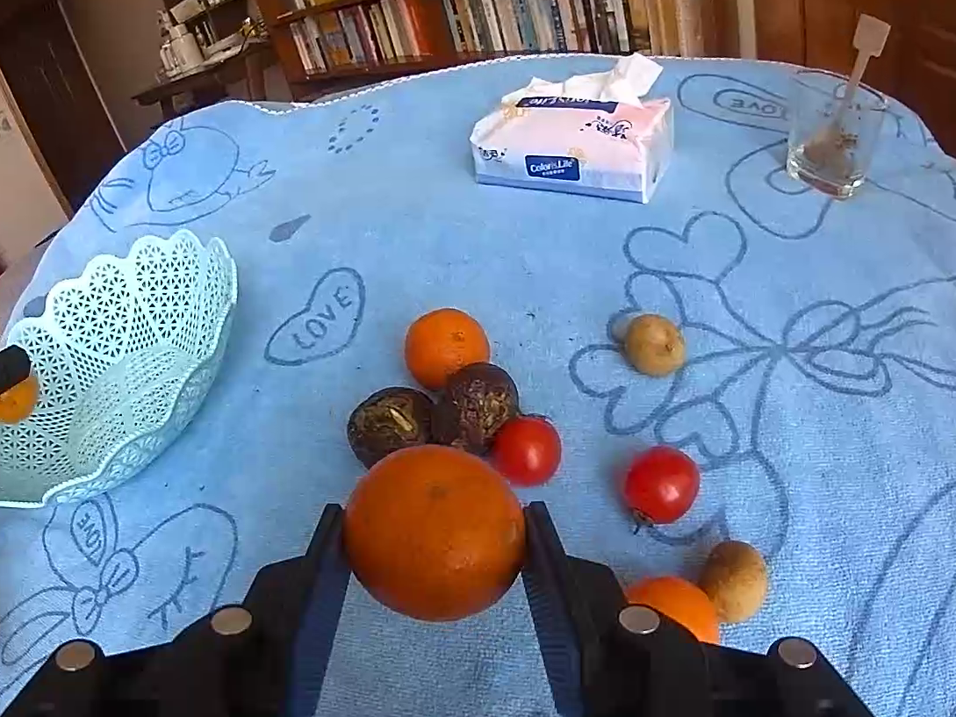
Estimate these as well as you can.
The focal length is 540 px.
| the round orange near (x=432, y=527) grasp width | 4 centimeters |
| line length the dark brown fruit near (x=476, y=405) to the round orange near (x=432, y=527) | 11 centimeters |
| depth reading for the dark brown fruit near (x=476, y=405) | 21 centimeters |
